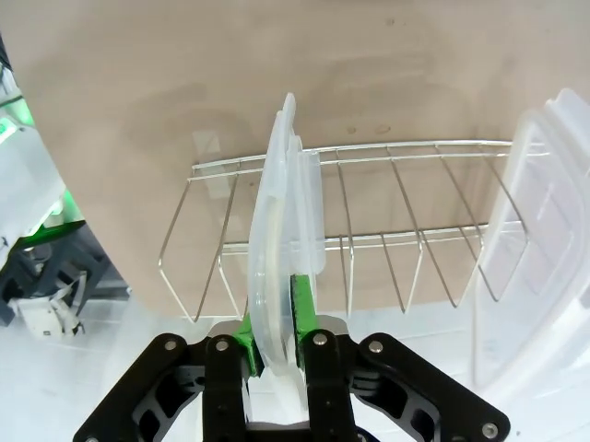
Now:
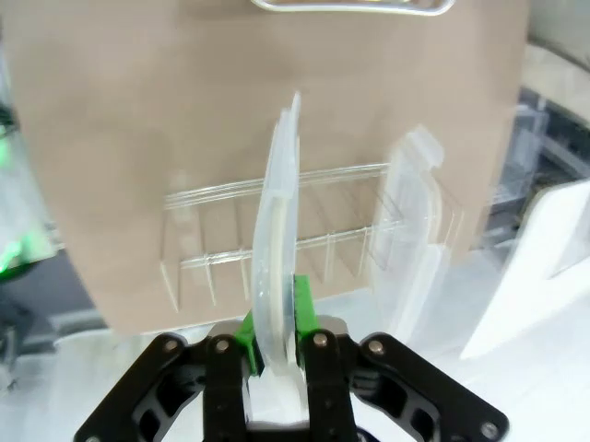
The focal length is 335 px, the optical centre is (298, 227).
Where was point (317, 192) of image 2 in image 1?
[407, 173]
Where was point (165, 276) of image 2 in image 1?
[201, 261]
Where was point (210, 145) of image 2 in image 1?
[249, 96]
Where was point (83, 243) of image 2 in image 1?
[103, 215]
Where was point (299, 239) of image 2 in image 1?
[376, 233]
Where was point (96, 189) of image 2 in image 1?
[108, 153]
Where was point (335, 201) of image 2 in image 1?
[431, 186]
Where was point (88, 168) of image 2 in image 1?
[96, 127]
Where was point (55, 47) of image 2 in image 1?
out of view
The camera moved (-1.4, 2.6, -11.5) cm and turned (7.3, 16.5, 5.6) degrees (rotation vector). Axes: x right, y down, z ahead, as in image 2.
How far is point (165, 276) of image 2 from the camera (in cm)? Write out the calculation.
Same point in image 1: (201, 261)
Lens distortion: too large to triangulate
Depth by eye ≈ 40.1 cm
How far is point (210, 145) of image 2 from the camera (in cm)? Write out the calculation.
Same point in image 1: (249, 96)
Lens distortion: too large to triangulate
Depth by eye ≈ 32.2 cm
